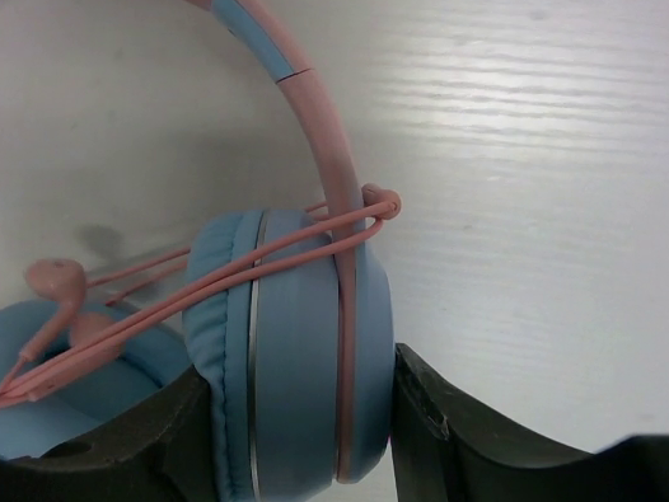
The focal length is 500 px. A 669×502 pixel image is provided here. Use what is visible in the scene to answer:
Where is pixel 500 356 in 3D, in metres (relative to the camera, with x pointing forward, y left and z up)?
(0.200, -0.066, -0.042)

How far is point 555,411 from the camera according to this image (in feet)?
0.683

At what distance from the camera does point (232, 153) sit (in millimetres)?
175

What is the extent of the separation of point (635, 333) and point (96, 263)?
21.1 centimetres

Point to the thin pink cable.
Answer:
(285, 253)

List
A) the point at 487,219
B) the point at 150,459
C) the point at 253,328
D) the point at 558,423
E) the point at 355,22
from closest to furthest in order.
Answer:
the point at 150,459, the point at 253,328, the point at 355,22, the point at 487,219, the point at 558,423

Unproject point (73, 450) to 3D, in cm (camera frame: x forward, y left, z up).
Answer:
(6.9, 3.8, -2.9)

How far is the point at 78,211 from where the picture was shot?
0.601 ft

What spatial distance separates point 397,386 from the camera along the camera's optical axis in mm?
116

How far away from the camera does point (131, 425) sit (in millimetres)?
82

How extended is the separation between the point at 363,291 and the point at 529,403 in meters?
0.129

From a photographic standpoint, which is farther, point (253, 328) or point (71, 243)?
point (71, 243)

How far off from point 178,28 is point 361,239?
0.100m

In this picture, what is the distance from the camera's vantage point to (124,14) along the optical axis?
16.1 cm

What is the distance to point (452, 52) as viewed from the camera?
163 mm

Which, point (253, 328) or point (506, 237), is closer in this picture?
point (253, 328)

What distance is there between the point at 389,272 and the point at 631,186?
88 millimetres

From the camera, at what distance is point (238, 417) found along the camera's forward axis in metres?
0.108
